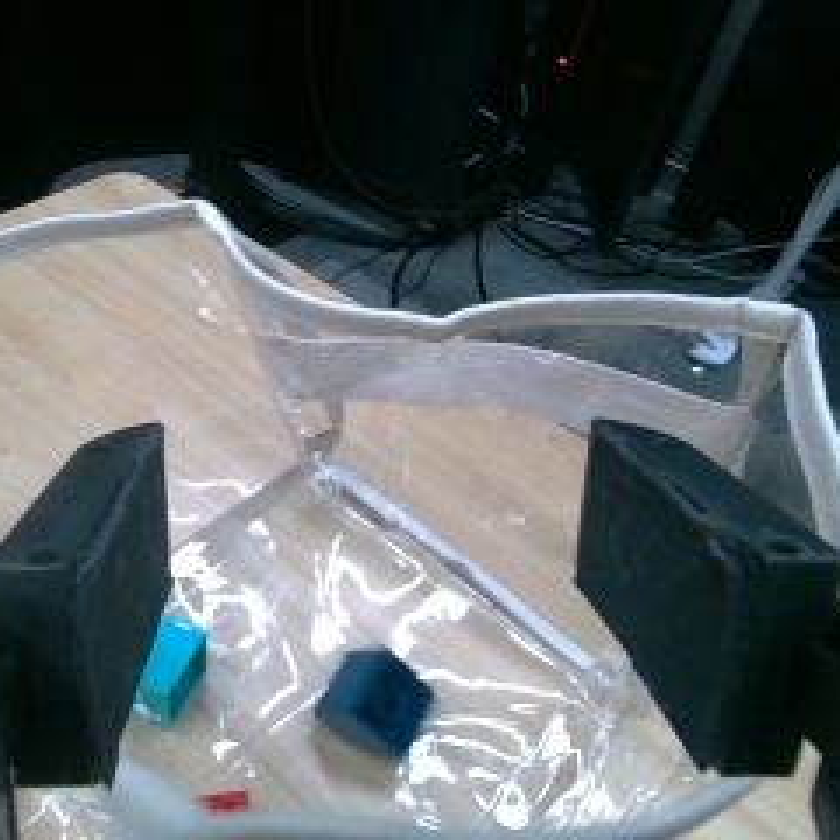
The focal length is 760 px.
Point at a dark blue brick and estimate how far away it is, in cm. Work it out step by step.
Location: (376, 698)
Opposite edges: (333, 675), (417, 726)
Span in pixels = √((417 - 333)² + (726 - 675)²) = 98 px
Physical span ≈ 3.8 cm
Depth = focal length · physical span / span in pixels = 760 · 3.8 / 98 = 29.5 cm
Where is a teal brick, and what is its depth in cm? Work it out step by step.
Location: (169, 670)
Opposite edges: (156, 723), (192, 621)
Span in pixels = √((192 - 156)² + (723 - 621)²) = 108 px
Physical span ≈ 4.4 cm
Depth = focal length · physical span / span in pixels = 760 · 4.4 / 108 = 31.0 cm
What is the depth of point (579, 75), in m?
1.83
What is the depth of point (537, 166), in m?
1.91
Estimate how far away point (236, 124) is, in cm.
156.0
